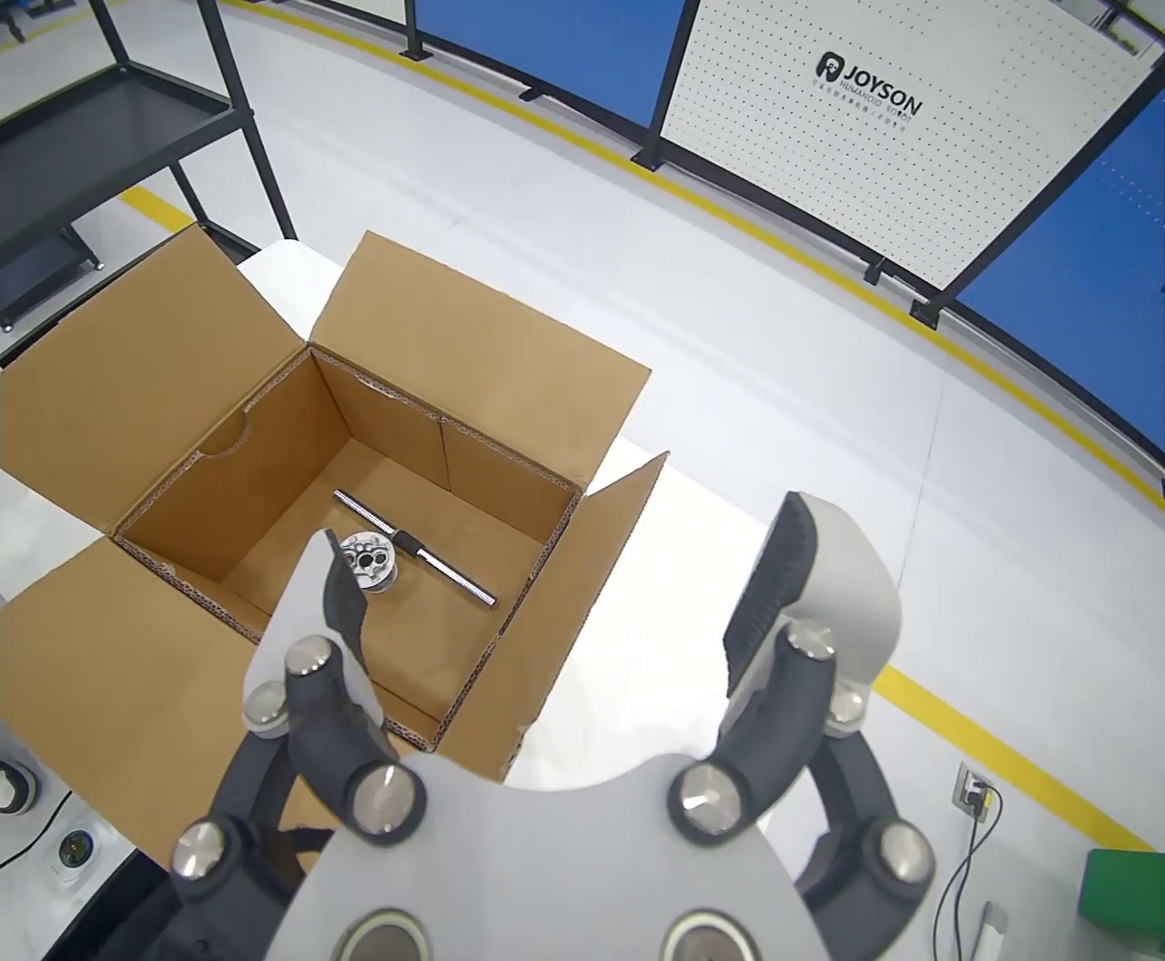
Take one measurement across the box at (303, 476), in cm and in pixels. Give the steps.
Actual size ≈ 45.7 cm
Edges: (122, 832), (417, 254)
Size in the image = √((417 − 122)² + (832 − 254)²) = 649 px
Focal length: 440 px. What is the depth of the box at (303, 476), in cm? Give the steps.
Distance = focal length × actual size / size in the image = 440 × 45.7 / 649 = 31.0 cm
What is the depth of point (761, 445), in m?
1.440
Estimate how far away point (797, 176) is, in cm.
186.2
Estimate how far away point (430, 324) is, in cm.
39.8
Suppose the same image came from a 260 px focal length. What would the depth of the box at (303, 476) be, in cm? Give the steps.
Distance = focal length × actual size / size in the image = 260 × 45.7 / 649 = 18.3 cm
